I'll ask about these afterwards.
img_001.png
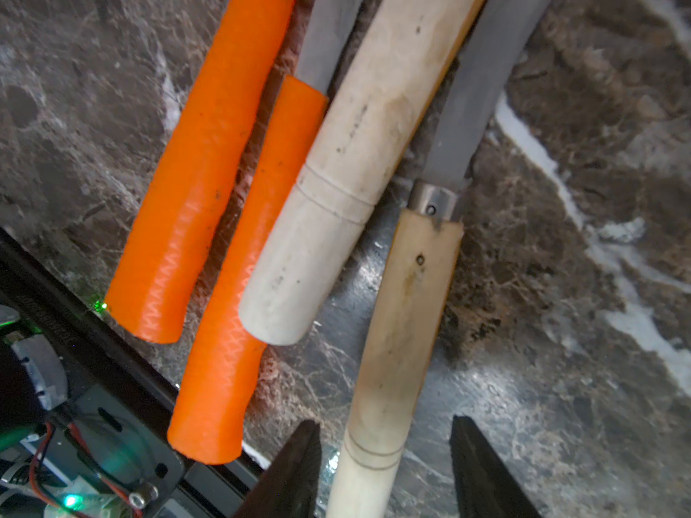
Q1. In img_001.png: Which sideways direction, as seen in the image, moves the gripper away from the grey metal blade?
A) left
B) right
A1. A

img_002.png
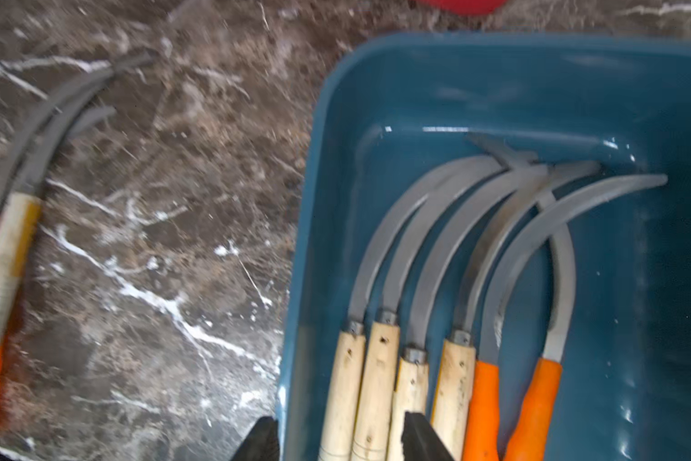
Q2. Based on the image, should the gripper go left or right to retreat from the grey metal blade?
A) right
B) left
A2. B

